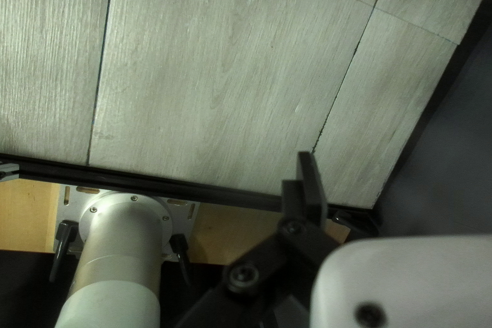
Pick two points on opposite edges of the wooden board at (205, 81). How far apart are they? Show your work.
Physical size ≈ 29.8 cm
Edge pixels: (102, 68), (333, 99)
Apparent size = √((333 − 102)² + (99 − 68)²) = 233 px
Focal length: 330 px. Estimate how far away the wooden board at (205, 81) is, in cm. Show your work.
Distance = focal length × physical size ÷ apparent size = 330 × 29.8 ÷ 233 = 42.2 cm
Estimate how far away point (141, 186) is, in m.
0.46
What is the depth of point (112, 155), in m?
0.43
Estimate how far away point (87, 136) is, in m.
0.41
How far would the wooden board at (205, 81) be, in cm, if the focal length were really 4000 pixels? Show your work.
Distance = focal length × physical size ÷ apparent size = 4000 × 29.8 ÷ 233 = 511.6 cm
